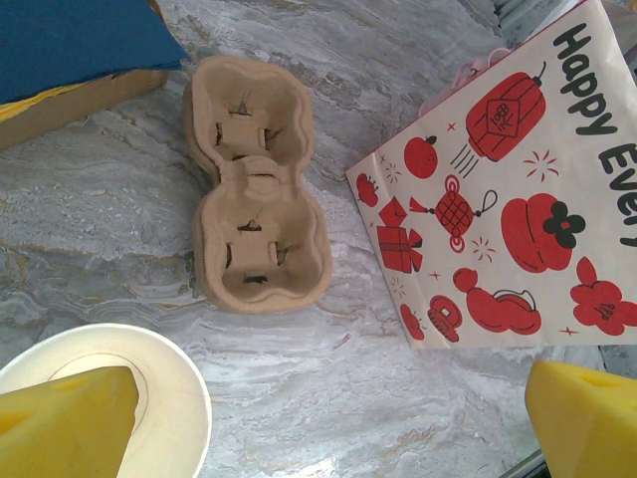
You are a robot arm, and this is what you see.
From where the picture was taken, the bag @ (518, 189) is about 0.275m away.
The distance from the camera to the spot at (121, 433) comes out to 0.089m.
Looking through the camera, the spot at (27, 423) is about 0.065m away.
